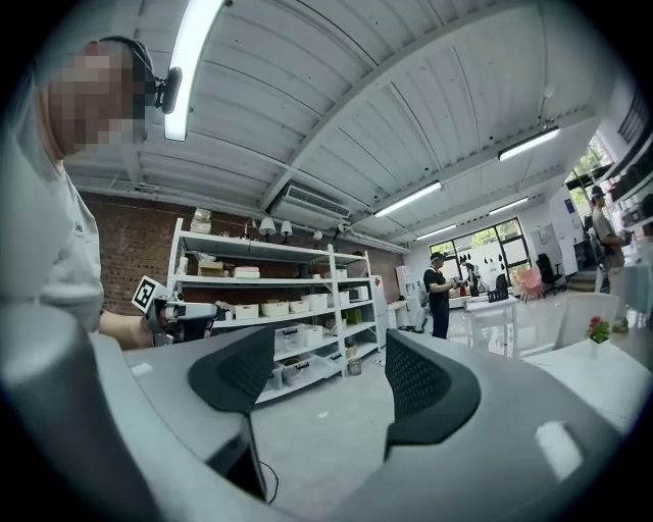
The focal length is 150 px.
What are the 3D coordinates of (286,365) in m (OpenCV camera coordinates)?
(-0.490, 1.366, 1.660)

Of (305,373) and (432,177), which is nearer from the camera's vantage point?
(305,373)

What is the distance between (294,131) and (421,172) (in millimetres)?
2103

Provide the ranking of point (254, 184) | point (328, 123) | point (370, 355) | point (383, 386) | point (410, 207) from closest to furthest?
point (328, 123)
point (383, 386)
point (254, 184)
point (370, 355)
point (410, 207)

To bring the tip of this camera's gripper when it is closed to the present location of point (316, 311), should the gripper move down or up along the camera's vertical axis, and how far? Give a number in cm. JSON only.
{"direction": "down", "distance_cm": 67.2}

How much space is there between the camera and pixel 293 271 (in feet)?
8.746

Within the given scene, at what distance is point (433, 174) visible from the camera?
7.026 ft

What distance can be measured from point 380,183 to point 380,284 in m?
2.050

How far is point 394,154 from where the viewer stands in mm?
1822

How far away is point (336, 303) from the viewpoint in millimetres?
2209

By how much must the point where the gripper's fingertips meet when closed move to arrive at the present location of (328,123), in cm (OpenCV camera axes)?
(3.1, -129.7, 107.3)

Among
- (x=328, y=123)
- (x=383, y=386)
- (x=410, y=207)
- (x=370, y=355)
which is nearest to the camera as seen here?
(x=328, y=123)

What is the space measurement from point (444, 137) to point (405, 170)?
2.590ft

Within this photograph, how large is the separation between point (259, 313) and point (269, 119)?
7.410ft

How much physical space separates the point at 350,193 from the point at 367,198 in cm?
41.3

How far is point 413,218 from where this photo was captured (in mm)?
3888

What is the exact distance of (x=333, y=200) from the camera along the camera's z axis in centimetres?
282.6

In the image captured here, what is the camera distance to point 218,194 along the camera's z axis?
2205 millimetres

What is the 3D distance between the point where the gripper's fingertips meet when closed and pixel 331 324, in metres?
2.756

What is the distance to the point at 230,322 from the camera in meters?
1.321

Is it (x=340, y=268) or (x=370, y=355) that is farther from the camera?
(x=340, y=268)

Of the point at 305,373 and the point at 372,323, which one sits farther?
the point at 372,323

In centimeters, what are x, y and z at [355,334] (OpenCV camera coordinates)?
(64.8, 169.1, 307.0)

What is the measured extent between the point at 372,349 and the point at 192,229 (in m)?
3.221

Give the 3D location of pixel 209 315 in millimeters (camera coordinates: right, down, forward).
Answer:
(-200, 102, 220)

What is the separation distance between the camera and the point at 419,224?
4084 mm

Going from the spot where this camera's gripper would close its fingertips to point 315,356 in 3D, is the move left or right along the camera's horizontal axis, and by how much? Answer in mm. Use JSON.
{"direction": "left", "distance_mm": 115}
